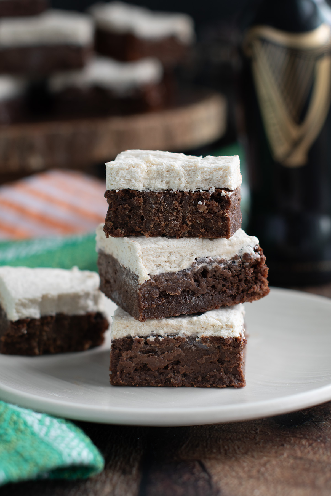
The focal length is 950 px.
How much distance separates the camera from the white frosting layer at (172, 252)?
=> Approx. 37.2cm
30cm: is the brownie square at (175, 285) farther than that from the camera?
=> Yes
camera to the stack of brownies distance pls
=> Approx. 37.4cm
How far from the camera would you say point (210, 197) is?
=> Approx. 36.9cm
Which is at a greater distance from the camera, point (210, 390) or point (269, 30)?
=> Point (269, 30)
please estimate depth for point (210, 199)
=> Approx. 36.9cm
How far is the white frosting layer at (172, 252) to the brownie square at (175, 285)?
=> Approx. 1.4cm
